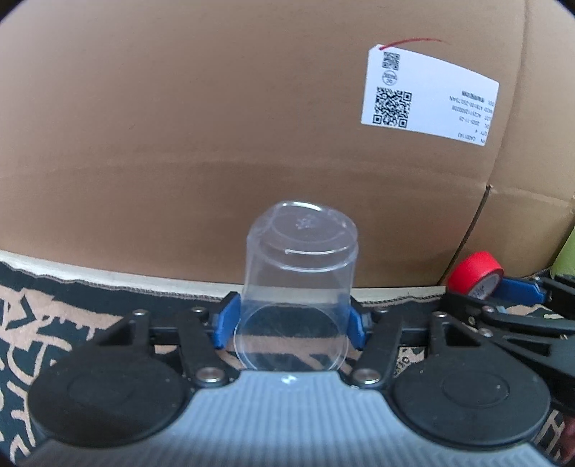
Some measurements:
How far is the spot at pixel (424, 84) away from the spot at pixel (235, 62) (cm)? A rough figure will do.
9 cm
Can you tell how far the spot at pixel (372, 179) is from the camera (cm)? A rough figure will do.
13 cm
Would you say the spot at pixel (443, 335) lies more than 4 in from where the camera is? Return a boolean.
false
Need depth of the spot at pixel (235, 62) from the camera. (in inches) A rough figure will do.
4 in
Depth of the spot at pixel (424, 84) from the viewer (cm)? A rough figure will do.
10 cm
